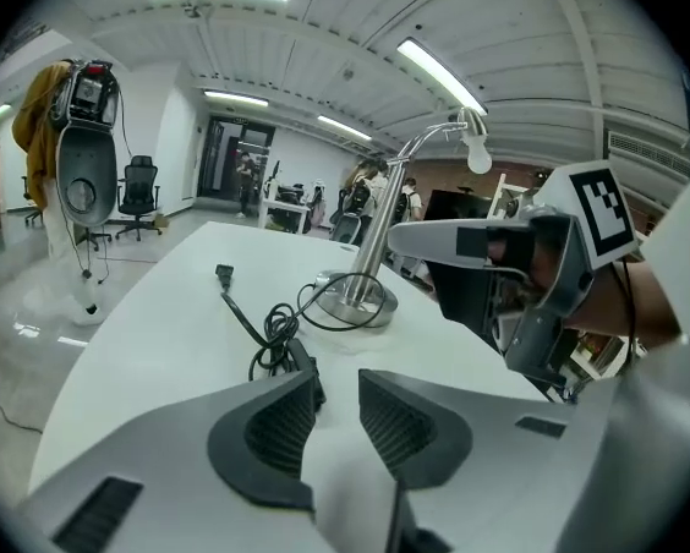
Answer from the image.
**Question:** I'd like the distance from the camera to the desk lamp near (359, 291). Give it in millimetres. Leave out the unit.
**Answer:** 285

**Question:** Not the pixel distance, the real one: how far is pixel (376, 410) from the desk lamp near (359, 291), in millimetres? Leave out the unit.
**Answer:** 204

**Question:** the depth at pixel (420, 363), in millimetres? Leave out the unit.
**Answer:** 219

**Question:** Quick check: how far is pixel (363, 280) from pixel (378, 138), in millimetres? Leave out the unit.
**Answer:** 4411

